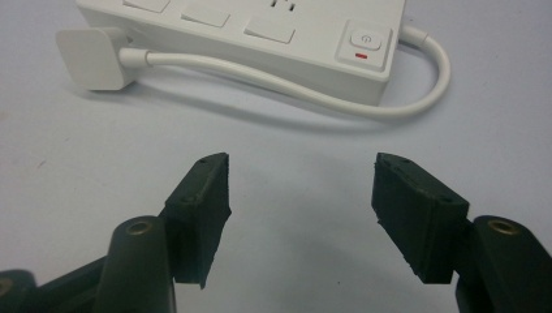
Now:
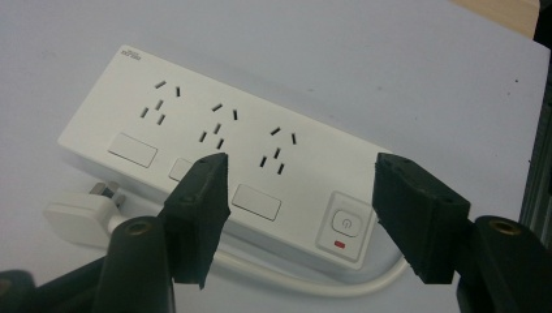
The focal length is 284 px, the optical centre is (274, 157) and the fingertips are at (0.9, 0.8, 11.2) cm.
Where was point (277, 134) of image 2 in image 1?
out of view
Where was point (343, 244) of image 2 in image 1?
[364, 55]
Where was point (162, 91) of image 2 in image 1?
out of view
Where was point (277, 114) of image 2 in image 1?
out of view
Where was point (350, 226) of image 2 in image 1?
[370, 40]
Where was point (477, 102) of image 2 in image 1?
out of view
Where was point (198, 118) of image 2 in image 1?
out of view
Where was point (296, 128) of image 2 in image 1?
out of view
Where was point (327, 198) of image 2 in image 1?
[342, 25]
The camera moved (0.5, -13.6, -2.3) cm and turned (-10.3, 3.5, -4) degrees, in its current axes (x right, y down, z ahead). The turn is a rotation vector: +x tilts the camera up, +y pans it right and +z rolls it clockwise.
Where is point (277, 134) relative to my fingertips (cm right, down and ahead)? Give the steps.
In image 1: out of view, so can't triangulate
Estimated depth ≈ 19.3 cm
Right of the camera = (x - centre x) · depth / focal length = (277 - 274) · 19.3 / 284 = 0.2 cm
Down from the camera = (y - centre y) · depth / focal length = (134 - 157) · 19.3 / 284 = -1.6 cm
From the fingertips = (right, down, depth) - fingertips = (0.2, -1.6, 19.3) - (0.9, 0.8, 11.2) = (-0.7, -2.4, 8.1) cm
Between the fingers? no
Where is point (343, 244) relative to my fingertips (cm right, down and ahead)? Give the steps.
In image 1: (364, 55)
Lens distortion: small
Corrected for the turn = (364, 55) rotated by (10.3, -3.5, 4) degrees = (361, 2)
Parallax in y = 2 - 244 = -242 px
Pixels from centre = 2 - 157 = -155 px
Depth = (focal length · move down - pixels from centre · move ahead) / parallax = (284 · (-13.6) - (-155) · (-2.3)) / (-242) = (-3862.4 - 356.5) / (-242) = -4218.9 / (-242) = 17.4 cm
Right of the camera = (x - centre x) · depth / focal length = (343 - 274) · 17.4 / 284 = 4.2 cm
Down from the camera = (y - centre y) · depth / focal length = (244 - 157) · 17.4 / 284 = 5.3 cm
From the fingertips = (right, down, depth) - fingertips = (4.2, 5.3, 17.4) - (0.9, 0.8, 11.2) = (3.3, 4.5, 6.2) cm
Between the fingers? no
